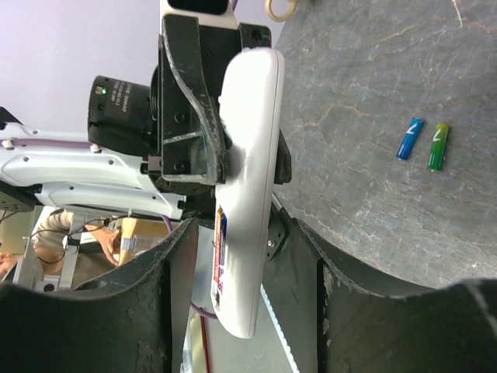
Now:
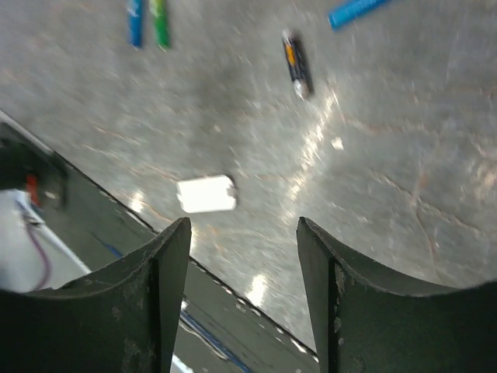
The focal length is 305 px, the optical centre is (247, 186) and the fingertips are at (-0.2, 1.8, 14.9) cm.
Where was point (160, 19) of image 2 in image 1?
[438, 143]
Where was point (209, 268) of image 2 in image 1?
out of view
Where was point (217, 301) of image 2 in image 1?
out of view
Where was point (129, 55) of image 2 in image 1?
[389, 161]
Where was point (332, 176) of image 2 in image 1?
out of view
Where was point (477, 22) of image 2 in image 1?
out of view
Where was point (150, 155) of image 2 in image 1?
[379, 253]
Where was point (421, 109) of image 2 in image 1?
out of view
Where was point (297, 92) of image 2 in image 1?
out of view
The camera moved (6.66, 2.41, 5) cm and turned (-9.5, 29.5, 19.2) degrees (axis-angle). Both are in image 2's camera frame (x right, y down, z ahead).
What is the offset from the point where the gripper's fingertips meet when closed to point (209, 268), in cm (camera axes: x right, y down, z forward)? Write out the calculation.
Match in image 1: out of view, so can't triangulate
Estimated depth: about 27.7 cm
Right of the camera = (x - centre x) * depth / focal length = (209 - 247) * 27.7 / 305 = -3.5 cm
Down from the camera = (y - centre y) * depth / focal length = (268 - 186) * 27.7 / 305 = 7.4 cm
Offset = (right, down, depth) - fingertips = (-3.5, 7.4, 27.7) - (-0.2, 1.8, 14.9) = (-3.3, 5.6, 12.8) cm
If I closed now, would that point be between the fingertips? no
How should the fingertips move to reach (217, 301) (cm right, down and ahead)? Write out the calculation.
Match in image 1: out of view, so can't triangulate
Estimated depth: about 27.6 cm
Right of the camera = (x - centre x) * depth / focal length = (217 - 247) * 27.6 / 305 = -2.7 cm
Down from the camera = (y - centre y) * depth / focal length = (301 - 186) * 27.6 / 305 = 10.4 cm
Offset = (right, down, depth) - fingertips = (-2.7, 10.4, 27.6) - (-0.2, 1.8, 14.9) = (-2.5, 8.6, 12.7) cm
If I closed now, would that point be between the fingertips? no
